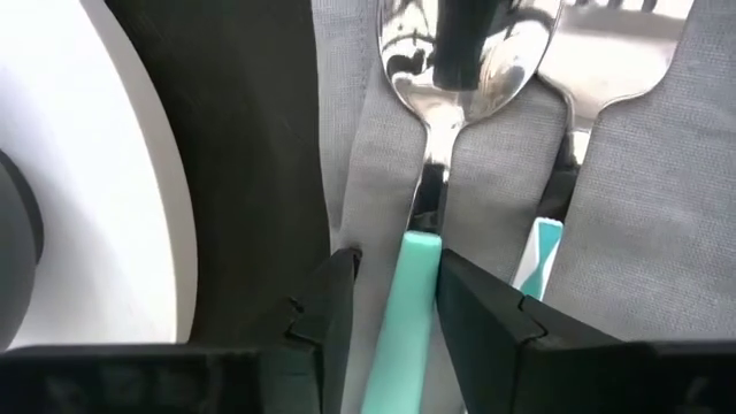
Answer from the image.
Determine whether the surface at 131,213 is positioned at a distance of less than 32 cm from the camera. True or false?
true
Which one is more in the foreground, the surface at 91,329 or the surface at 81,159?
surface at 81,159
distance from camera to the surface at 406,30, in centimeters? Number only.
9.1
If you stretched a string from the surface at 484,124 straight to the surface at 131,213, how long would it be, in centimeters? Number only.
13.8
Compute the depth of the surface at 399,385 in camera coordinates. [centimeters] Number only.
10.5
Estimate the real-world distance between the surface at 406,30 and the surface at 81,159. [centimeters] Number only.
14.1
